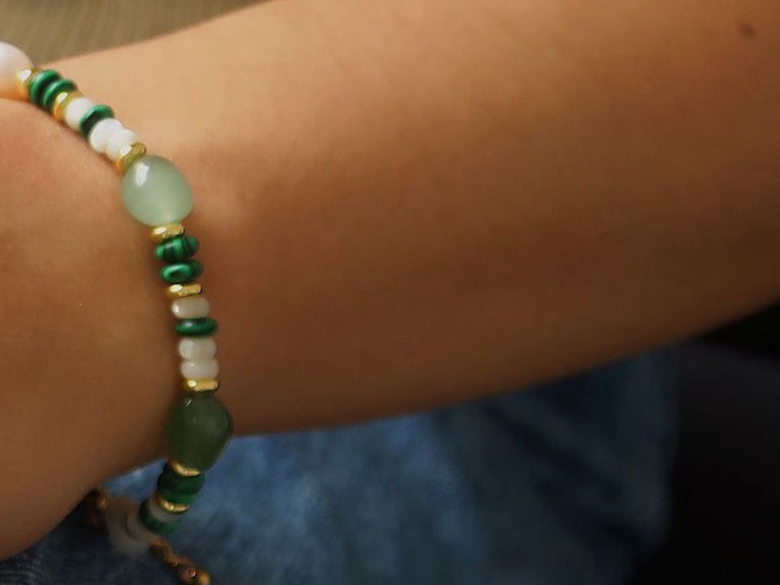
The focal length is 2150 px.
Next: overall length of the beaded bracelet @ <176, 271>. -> roughly 7.2 centimeters
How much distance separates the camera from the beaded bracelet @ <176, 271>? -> roughly 26.3 centimeters
